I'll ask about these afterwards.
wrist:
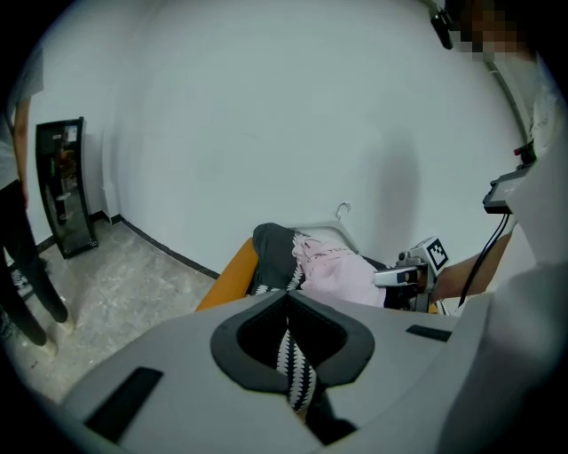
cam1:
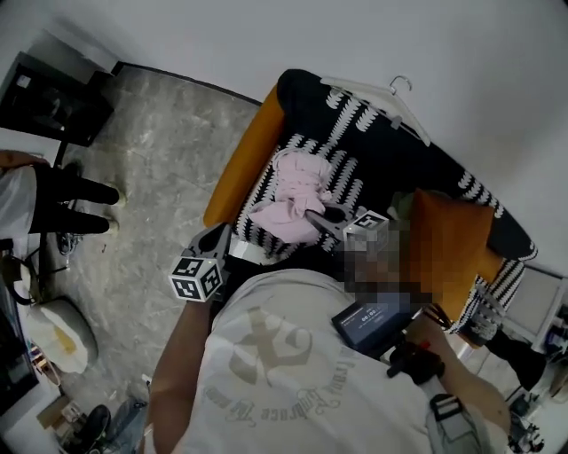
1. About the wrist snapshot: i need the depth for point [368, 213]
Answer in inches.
22.8 inches
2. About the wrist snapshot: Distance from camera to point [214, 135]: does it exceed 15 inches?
yes
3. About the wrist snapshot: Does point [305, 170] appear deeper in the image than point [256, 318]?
yes
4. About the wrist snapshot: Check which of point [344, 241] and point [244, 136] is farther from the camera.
point [344, 241]
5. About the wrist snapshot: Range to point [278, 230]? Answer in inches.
25.1 inches
